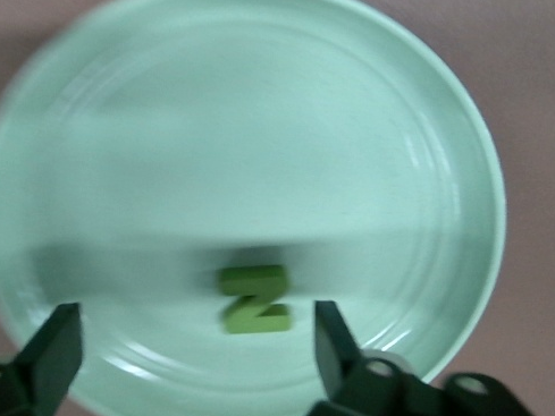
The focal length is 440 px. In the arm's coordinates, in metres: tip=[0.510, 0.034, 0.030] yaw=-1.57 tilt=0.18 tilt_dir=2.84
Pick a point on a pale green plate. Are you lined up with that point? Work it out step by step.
Pale green plate: at (217, 122)
Spot straight below the gripper: (204, 272)
Offset right in the picture ≈ 0.007 m
Offset up in the picture ≈ 0.066 m
Picture right, in the arm's axes = (cos(yaw), sin(yaw)) = (cos(-1.57), sin(-1.57)) = (0.001, -1.000)
Picture up, in the arm's axes = (-sin(yaw), cos(yaw)) = (1.000, 0.001)
Move = offset right × picture right + offset up × picture up = 0.007 × (0.001, -1.000) + 0.066 × (1.000, 0.001) = (0.066, -0.007) m
Goal = tip + move = (0.510, 0.034) + (0.066, -0.007) = (0.576, 0.027) m
Distance to move = √(0.066² + (-0.007)²) = 0.066 m
Lined up (within 0.02 m)? 0.066 ≥ 0.02, so no
